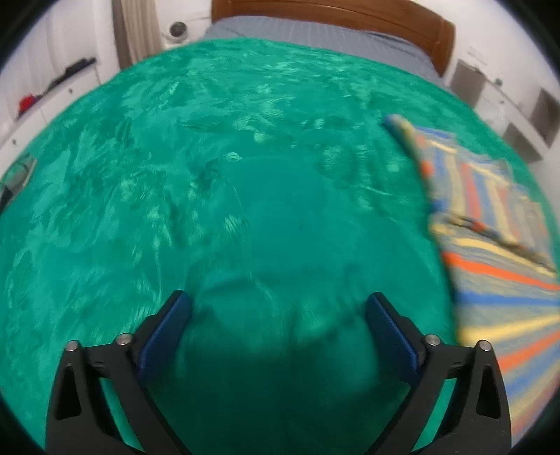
(1) For this image, determine the depth of the spot at pixel (136, 189). Roughly is fine.
Solution: About 5 inches.
(2) For this image, determine the depth of the spot at pixel (204, 221). Roughly is fine.
Solution: About 5 inches.
(3) For this image, determine the depth of the spot at pixel (260, 411). Roughly is fine.
Solution: About 3 inches.
(4) For this image, determine the depth of the spot at pixel (159, 231). Roughly is fine.
Solution: About 4 inches.
(5) For this image, determine the depth of the spot at pixel (268, 167). Roughly is fine.
Solution: About 6 inches.
